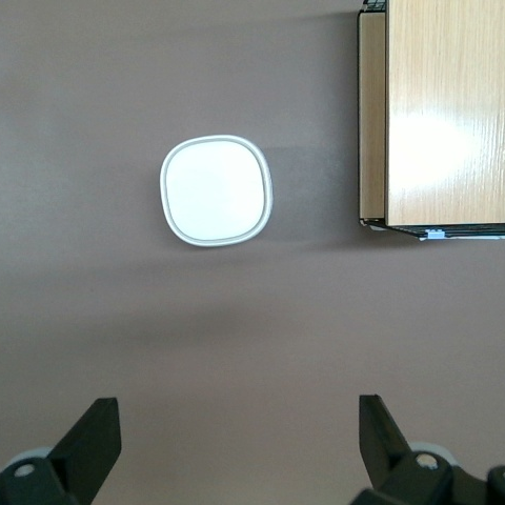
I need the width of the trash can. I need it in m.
0.132 meters.
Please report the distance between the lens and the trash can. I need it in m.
0.483 meters.
